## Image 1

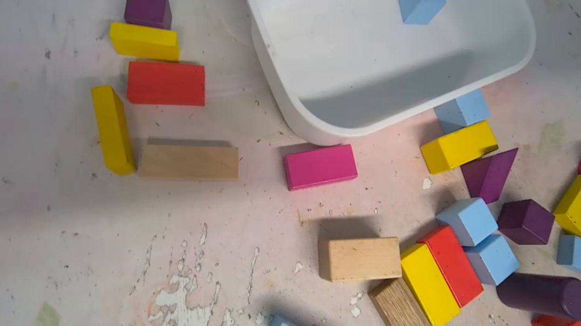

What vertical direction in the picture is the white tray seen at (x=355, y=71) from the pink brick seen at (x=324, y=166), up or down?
up
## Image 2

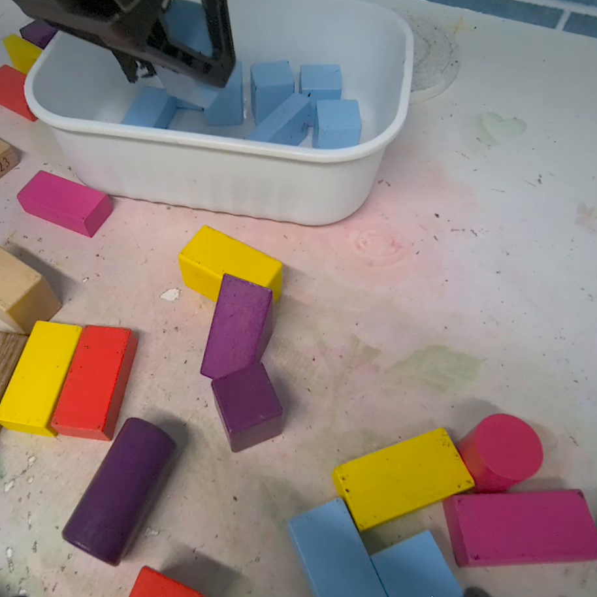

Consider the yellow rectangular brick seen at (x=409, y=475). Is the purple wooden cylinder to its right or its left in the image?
left
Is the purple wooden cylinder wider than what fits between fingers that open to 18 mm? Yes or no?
yes
